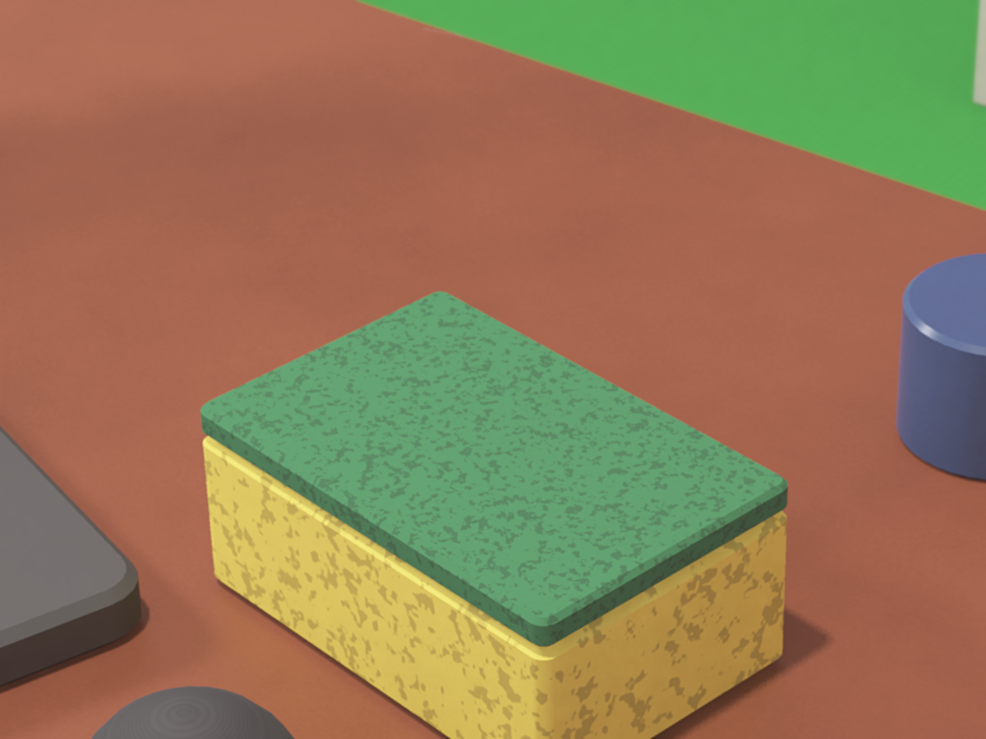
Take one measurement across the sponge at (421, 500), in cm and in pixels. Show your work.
True span ≈ 10.7 cm
Opposite edges: (226, 393), (745, 678)
Span in the image = √((745 − 226)² + (678 − 393)²) = 592 px
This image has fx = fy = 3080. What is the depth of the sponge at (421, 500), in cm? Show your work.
Depth = focal length × true span ÷ span in the image = 3080 × 10.7 ÷ 592 = 55.7 cm
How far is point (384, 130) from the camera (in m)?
0.731
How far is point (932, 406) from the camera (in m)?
0.598
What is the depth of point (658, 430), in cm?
54.8
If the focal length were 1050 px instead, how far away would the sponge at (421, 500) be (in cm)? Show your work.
Depth = focal length × true span ÷ span in the image = 1050 × 10.7 ÷ 592 = 19.0 cm
